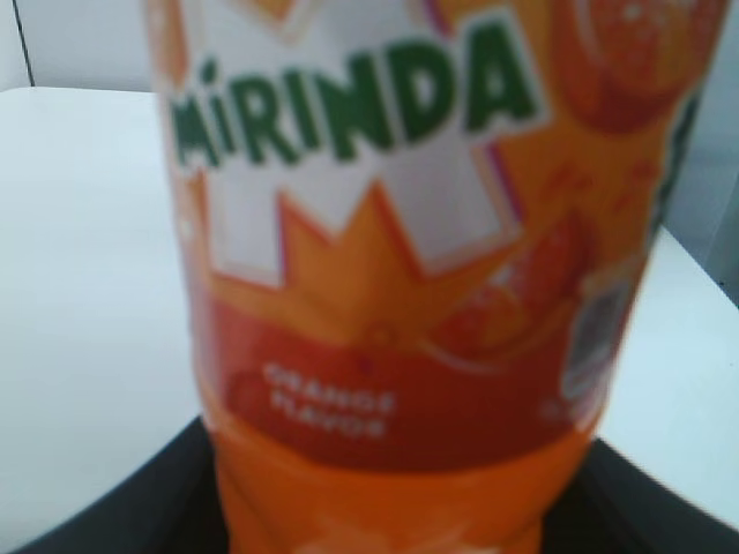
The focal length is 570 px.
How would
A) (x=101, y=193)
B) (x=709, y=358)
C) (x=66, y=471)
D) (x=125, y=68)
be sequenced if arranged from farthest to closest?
1. (x=125, y=68)
2. (x=101, y=193)
3. (x=709, y=358)
4. (x=66, y=471)

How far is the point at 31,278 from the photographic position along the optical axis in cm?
30.6

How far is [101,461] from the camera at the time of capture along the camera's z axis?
0.685 feet

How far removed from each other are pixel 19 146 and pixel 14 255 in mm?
199

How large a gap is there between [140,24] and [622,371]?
609mm

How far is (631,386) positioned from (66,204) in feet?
1.19

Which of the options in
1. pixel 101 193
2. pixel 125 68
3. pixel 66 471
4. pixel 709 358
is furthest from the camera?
pixel 125 68

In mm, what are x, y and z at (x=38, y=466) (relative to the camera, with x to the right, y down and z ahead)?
(-117, 74, 203)

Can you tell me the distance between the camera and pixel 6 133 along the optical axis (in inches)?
19.71

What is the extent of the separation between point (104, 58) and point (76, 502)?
1.930 ft

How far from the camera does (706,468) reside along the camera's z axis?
227 millimetres

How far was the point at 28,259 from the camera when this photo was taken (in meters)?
0.32

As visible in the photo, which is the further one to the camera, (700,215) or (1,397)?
(700,215)

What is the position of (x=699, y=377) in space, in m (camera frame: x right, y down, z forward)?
(0.160, 0.058, 0.278)

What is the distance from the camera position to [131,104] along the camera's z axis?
1.997 ft

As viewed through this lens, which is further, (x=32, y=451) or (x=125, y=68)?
(x=125, y=68)

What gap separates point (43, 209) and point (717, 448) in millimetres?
403

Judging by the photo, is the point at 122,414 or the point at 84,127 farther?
the point at 84,127

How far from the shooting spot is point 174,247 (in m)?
0.35

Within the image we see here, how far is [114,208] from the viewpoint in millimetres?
390

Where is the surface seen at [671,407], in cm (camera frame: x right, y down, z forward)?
(13.5, 6.7, 25.7)

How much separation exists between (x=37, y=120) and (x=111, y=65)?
0.15 meters

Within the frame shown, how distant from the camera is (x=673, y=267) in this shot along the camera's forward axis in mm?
375
